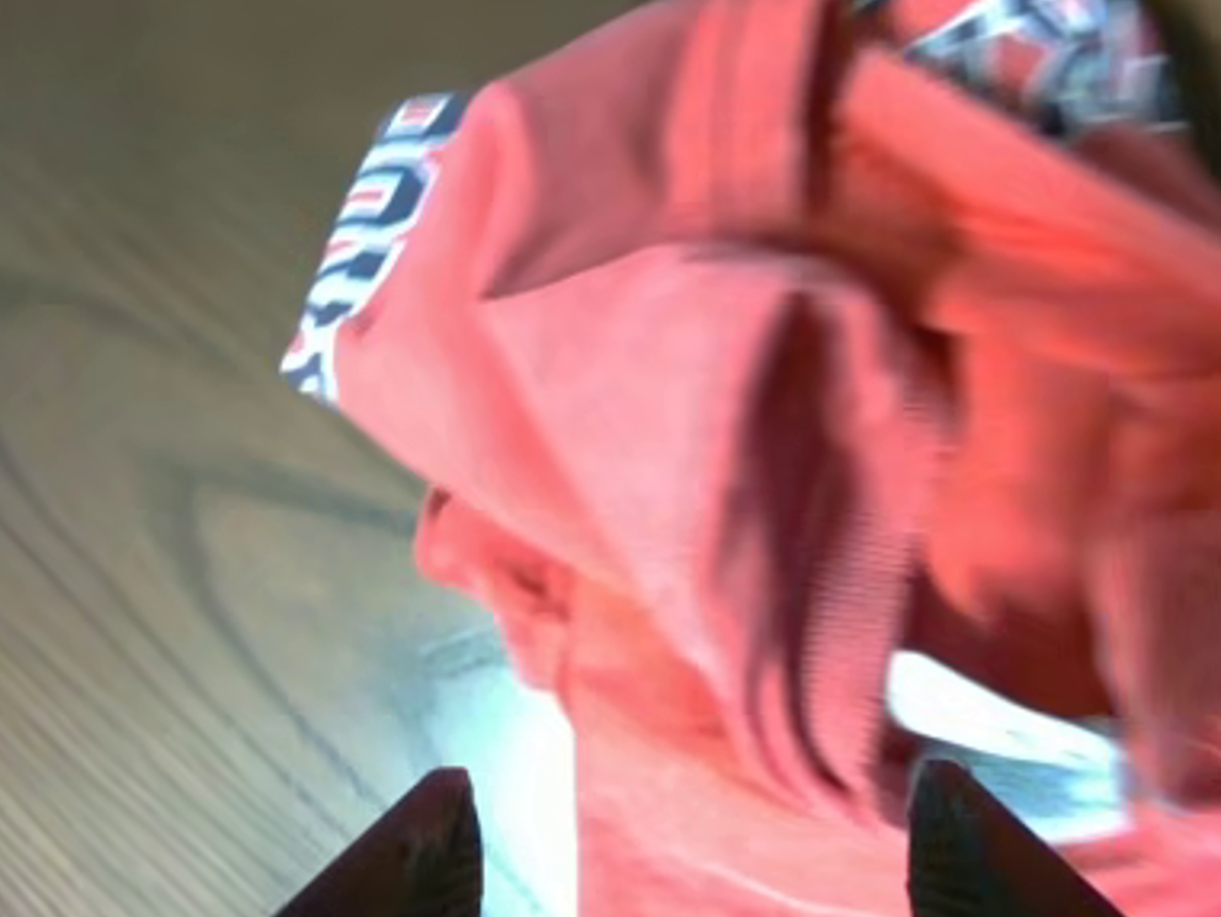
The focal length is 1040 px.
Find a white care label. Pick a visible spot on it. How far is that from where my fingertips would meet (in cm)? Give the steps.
Where the fingertips would meet: pixel (687, 849), depth ≈ 9.5 cm
White care label: pixel (1036, 758), depth ≈ 16.4 cm
Forward = object depth - fingertip depth = 16.4 - 9.5 = 6.9 cm
Right of the fingertips ≈ 5.5 cm
Down from the fingertips ≈ 1.1 cm
Total distance = sqrt(forward^2 + right^2 + down^2) = sqrt(6.9^2 + 5.5^2 + 1.1^2) = 8.9 cm
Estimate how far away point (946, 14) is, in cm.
20.3
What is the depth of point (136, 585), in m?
0.309
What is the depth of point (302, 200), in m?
0.292
